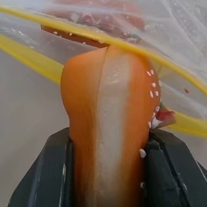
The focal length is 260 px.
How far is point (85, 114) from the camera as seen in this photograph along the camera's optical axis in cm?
7.3

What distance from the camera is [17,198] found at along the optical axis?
0.193 ft

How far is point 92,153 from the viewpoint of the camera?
7.0 centimetres

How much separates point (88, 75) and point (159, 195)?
0.120 feet

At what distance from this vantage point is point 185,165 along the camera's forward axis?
6.7 cm

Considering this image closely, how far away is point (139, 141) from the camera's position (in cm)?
7.2

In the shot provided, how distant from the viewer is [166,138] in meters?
0.08

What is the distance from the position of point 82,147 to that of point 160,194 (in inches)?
0.92

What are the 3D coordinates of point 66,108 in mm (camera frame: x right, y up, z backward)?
(-11, -1, -79)

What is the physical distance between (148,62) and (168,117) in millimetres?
25

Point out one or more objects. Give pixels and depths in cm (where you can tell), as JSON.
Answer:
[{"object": "darker snack", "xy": [93, 14]}, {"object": "pale orange snack", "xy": [104, 166], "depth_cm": 6.9}]

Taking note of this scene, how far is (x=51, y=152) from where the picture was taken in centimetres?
7.1

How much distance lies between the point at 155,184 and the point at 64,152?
25mm

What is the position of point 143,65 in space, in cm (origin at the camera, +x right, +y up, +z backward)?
(1.2, 1.2, -8.0)

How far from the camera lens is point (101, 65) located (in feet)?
0.25
